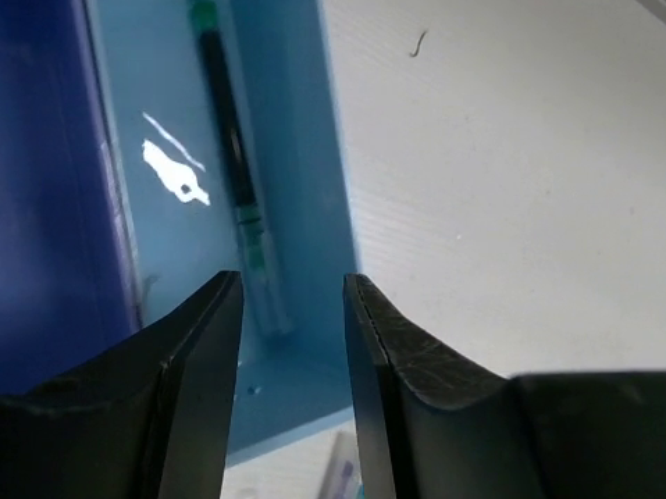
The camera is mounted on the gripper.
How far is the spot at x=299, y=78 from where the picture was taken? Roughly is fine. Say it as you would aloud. Seven inches.
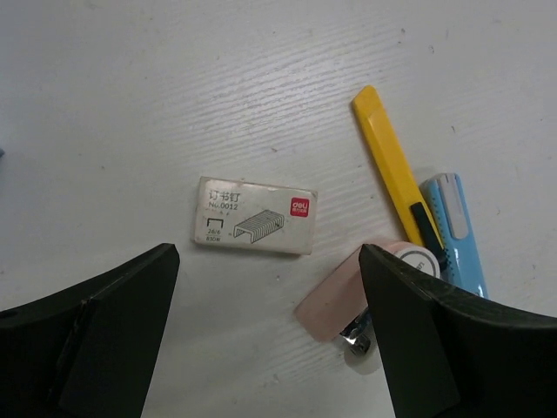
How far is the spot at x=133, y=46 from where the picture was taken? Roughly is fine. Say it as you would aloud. Six inches.
